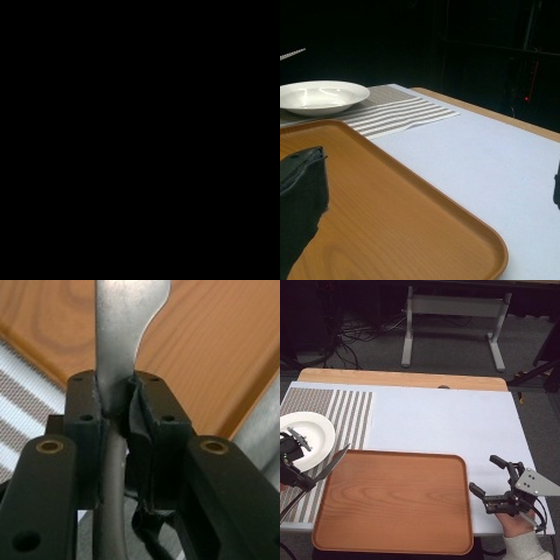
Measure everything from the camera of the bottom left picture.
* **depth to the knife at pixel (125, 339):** 10 cm
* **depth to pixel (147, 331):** 21 cm
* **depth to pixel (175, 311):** 21 cm
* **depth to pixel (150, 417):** 9 cm
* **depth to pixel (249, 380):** 25 cm
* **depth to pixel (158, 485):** 8 cm
